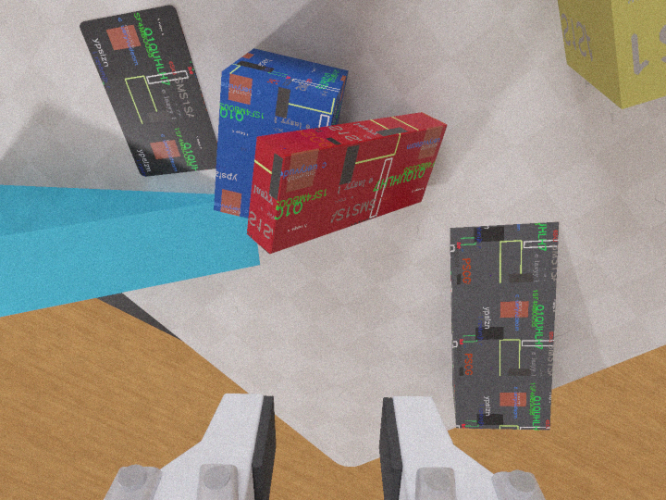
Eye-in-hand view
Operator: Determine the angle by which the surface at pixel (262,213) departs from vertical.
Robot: ~50°
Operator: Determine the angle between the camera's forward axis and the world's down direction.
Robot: ~34°
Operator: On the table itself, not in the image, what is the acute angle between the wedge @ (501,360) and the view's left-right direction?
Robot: ~82°
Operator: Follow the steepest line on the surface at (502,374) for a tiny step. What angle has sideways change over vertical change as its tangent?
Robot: ~76°
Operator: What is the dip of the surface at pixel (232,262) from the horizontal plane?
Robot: ~26°
